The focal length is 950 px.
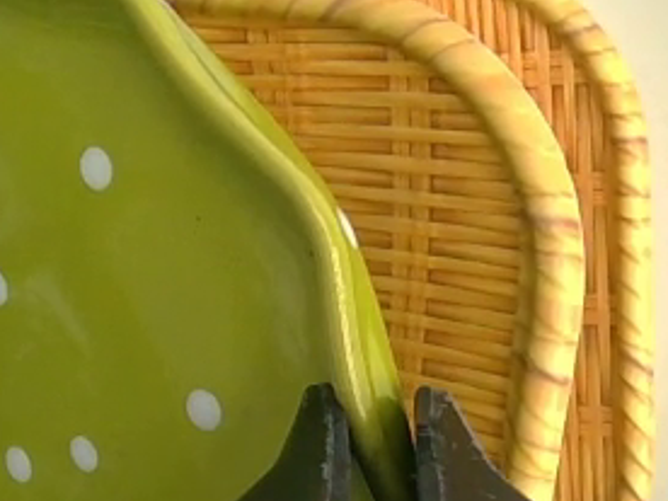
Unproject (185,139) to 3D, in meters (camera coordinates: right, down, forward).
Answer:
(-0.024, -0.018, 0.157)

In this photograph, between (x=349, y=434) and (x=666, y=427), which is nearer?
(x=349, y=434)

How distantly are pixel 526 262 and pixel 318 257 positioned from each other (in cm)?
6.6

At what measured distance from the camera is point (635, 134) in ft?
0.777

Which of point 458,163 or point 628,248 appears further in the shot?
point 628,248

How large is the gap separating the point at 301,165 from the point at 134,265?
0.047 m

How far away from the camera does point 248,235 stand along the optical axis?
0.153m

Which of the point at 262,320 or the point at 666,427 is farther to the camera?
the point at 666,427

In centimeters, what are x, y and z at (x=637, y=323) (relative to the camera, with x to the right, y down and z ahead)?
(8.0, 1.9, 24.3)

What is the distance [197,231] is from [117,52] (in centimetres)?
3.3

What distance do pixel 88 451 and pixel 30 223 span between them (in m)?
0.045

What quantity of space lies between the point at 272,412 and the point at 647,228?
0.128 metres

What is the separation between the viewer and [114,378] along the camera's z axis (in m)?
0.180

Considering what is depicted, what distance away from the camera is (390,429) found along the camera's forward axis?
0.134m

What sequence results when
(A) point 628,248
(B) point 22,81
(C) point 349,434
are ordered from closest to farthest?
(C) point 349,434 < (B) point 22,81 < (A) point 628,248

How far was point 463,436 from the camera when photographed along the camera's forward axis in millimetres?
119

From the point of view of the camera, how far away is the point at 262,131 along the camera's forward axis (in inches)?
5.51

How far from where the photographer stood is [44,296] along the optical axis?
18.7cm

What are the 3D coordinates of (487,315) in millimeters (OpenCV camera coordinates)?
(32, 14, 193)

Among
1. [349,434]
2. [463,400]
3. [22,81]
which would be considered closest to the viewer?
[349,434]

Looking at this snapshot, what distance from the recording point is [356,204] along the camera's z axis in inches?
8.18

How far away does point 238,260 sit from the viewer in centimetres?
15.5

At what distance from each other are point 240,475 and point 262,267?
0.039 metres
